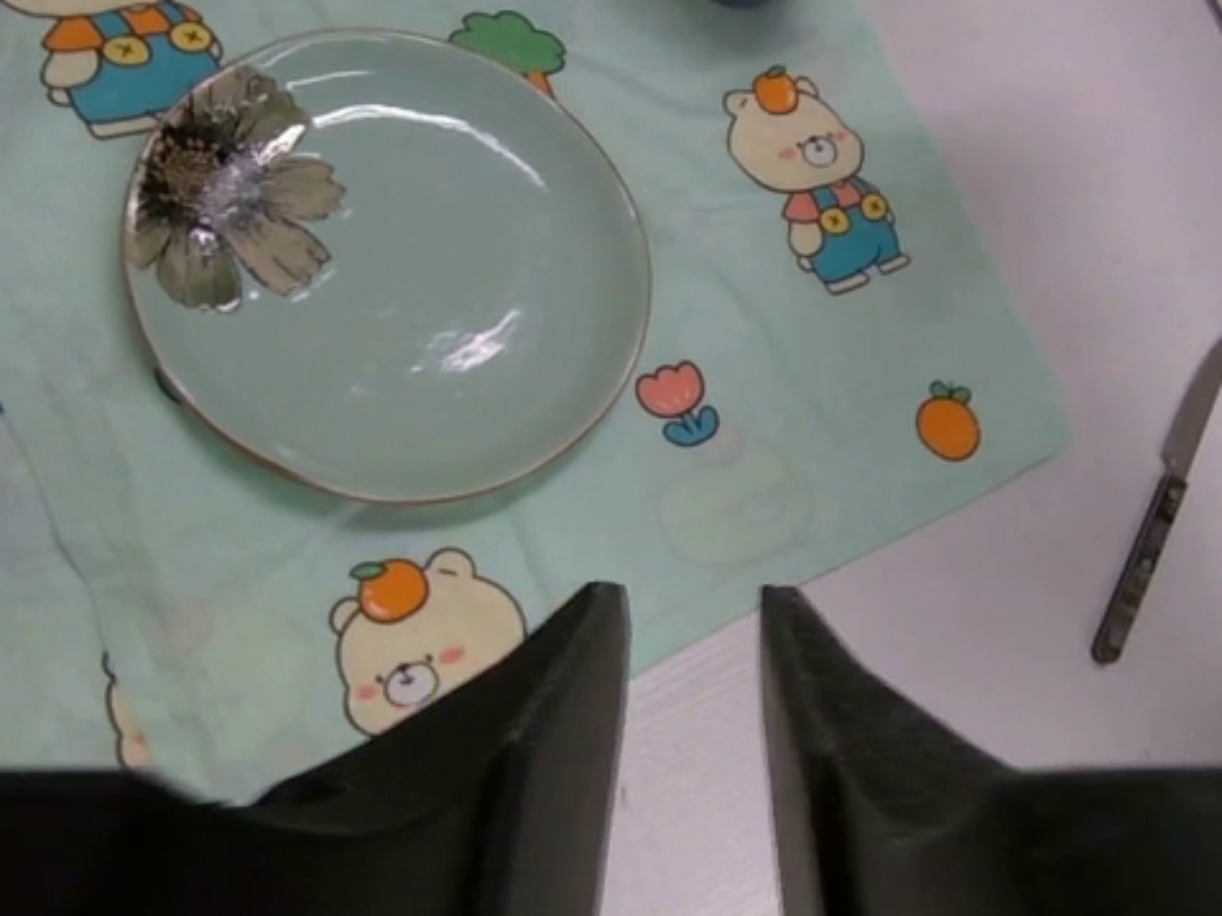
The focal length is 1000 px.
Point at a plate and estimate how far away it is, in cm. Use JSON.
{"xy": [386, 256], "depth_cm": 40.2}
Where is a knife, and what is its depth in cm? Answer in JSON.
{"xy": [1195, 409], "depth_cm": 55.2}
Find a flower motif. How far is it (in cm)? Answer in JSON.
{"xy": [220, 187], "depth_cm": 38.1}
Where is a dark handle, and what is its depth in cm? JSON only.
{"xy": [1167, 498], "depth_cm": 52.5}
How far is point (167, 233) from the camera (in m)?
0.365
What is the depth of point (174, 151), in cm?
37.0
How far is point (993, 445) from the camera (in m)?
0.495
